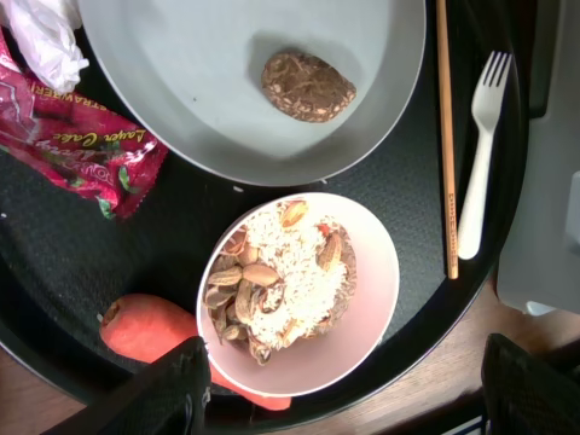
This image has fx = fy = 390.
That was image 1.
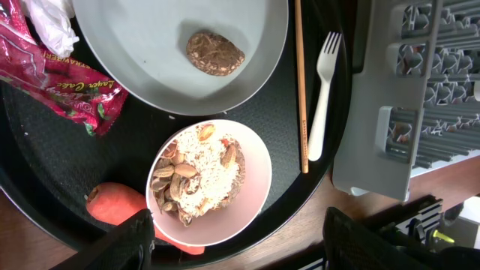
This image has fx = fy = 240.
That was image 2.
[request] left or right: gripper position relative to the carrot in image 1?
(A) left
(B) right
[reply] B
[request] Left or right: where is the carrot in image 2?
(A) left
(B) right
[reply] A
